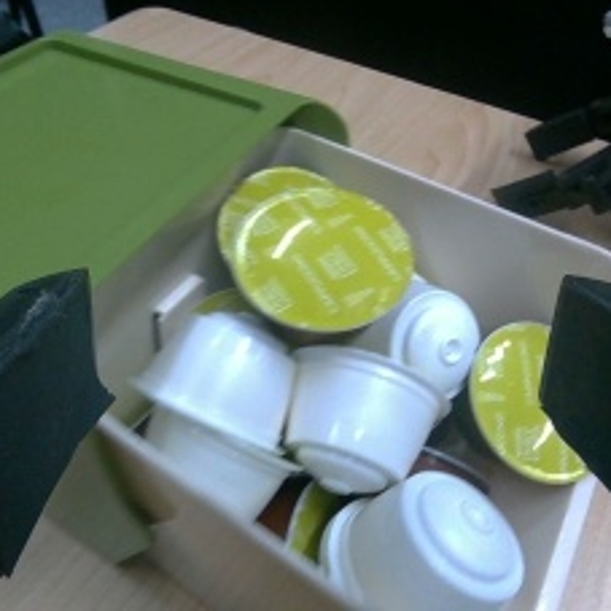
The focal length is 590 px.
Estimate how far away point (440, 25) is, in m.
0.900
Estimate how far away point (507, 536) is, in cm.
15.6
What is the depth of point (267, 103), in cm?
21.1
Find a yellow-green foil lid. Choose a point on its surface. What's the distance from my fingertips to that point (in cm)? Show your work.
Where the fingertips would meet: pixel (316, 327), depth ≈ 11.4 cm
Yellow-green foil lid: pixel (515, 423), depth ≈ 18.7 cm
Ahead = object depth - fingertip depth = 18.7 - 11.4 = 7.3 cm
Right of the fingertips ≈ 7.0 cm
Down from the fingertips ≈ 3.6 cm
Straight-line distance = √(ahead² + right² + down²) = √(7.3² + 7.0² + 3.6²) = 10.7 cm
